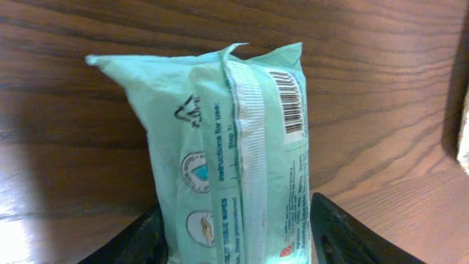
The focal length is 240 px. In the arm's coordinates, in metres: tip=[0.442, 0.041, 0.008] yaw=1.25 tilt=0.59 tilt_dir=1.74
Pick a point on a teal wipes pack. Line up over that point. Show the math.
Teal wipes pack: pixel (218, 103)
Where the gripper would land: (231, 218)
Gap right in the image ≈ -0.013 m
Gap up in the image ≈ 0.046 m
Image right, in the arm's axes = (cos(yaw), sin(yaw)) = (cos(1.25), sin(1.25)) = (0.315, 0.949)
Image up, in the arm's axes = (-sin(yaw), cos(yaw)) = (-0.949, 0.315)
Move = gap right · image right + gap up · image up = -0.013 · (0.315, 0.949) + 0.046 · (-0.949, 0.315) = (-0.048, 0.002) m
Target = tip + move = (0.442, 0.041) + (-0.048, 0.002) = (0.394, 0.043) m
Distance to move = √((-0.048)² + 0.002²) = 0.048 m
Lined up to begin with (within 0.02 m)? 0.048 ≥ 0.02, so no
